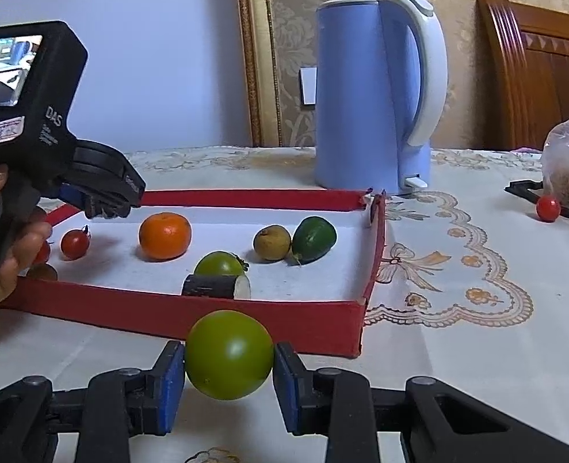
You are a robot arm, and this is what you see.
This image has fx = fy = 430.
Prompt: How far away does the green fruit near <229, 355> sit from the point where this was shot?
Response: 0.130 m.

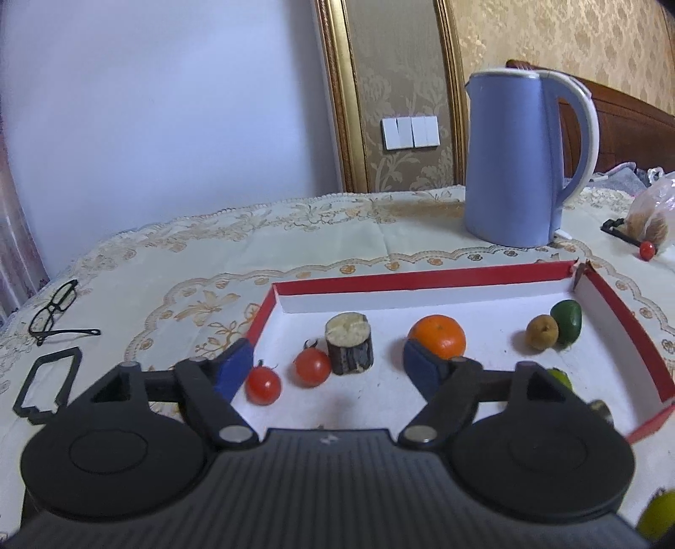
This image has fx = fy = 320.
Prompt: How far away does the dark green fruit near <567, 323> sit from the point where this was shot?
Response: 0.197 m.

